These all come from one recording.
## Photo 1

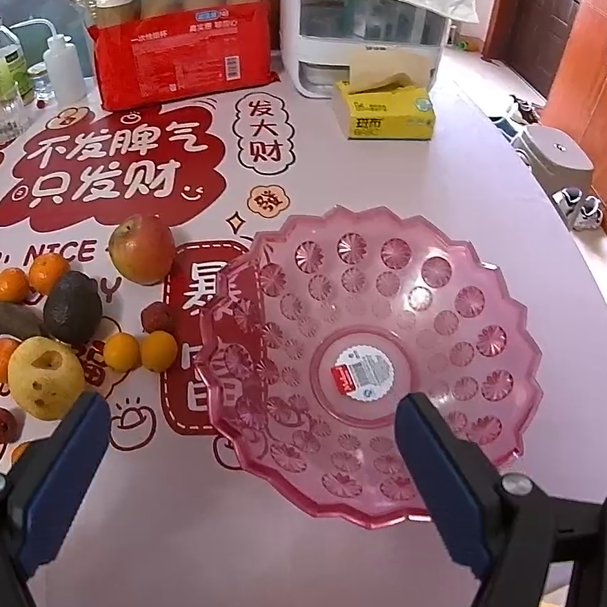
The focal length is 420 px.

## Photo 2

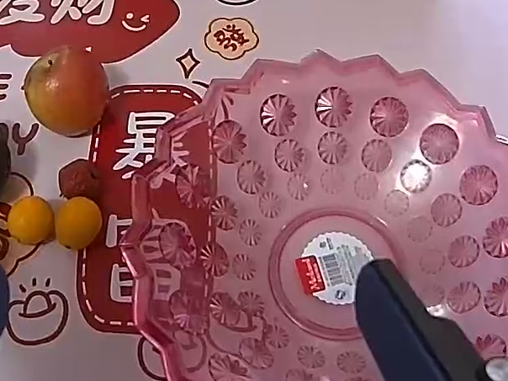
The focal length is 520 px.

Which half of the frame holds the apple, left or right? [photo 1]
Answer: left
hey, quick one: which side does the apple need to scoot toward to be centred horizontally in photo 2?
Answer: right
